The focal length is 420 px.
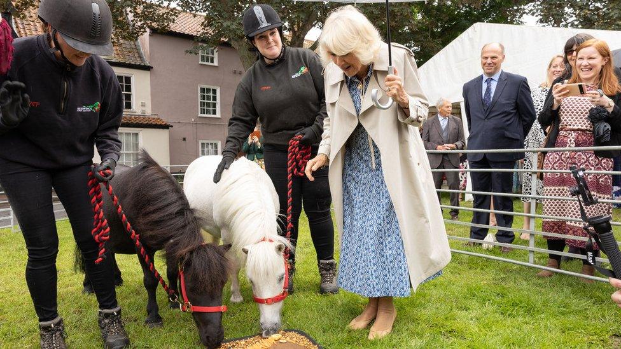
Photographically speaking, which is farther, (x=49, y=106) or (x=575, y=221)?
(x=575, y=221)

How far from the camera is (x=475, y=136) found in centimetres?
523

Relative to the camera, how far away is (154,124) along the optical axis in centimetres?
2222

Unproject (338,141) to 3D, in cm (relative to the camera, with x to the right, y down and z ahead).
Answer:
(20, -23, 299)

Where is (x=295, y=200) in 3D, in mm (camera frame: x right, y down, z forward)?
(-138, 241, 3904)

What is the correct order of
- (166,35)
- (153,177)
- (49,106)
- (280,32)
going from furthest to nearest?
(166,35) > (280,32) > (153,177) > (49,106)

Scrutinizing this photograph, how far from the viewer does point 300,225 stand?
7.73 metres

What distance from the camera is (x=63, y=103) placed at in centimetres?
266

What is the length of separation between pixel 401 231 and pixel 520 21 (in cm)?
1982

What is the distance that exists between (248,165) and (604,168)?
306 centimetres

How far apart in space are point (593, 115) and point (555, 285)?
59.2 inches

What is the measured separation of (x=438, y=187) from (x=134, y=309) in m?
5.98

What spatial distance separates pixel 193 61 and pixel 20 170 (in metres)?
22.7

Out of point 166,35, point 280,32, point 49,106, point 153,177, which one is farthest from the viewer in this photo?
point 166,35

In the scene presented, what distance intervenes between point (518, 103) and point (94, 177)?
4.46m

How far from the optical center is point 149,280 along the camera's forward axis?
3.38 m

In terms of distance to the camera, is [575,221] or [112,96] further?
[575,221]

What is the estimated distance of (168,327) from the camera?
334 cm

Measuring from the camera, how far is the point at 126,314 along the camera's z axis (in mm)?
3645

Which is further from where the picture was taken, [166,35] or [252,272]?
[166,35]

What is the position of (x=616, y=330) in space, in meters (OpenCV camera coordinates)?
(2.03, 1.04, 2.81)

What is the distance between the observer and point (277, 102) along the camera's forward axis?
3.74 meters

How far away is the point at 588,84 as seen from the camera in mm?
3701
